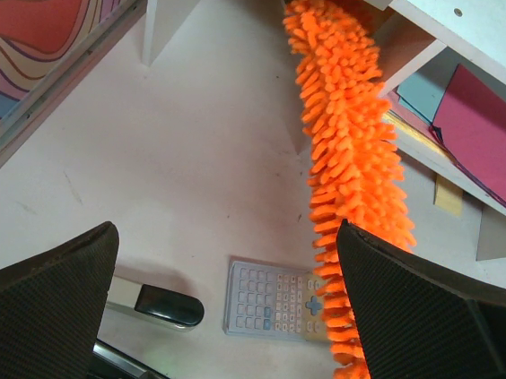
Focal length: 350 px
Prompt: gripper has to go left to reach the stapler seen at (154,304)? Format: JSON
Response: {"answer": true}

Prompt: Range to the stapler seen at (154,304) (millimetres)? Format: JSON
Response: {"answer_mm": 331}

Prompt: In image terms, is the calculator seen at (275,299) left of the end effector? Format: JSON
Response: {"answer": false}

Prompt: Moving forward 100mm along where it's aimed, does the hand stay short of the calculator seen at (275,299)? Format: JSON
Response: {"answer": false}

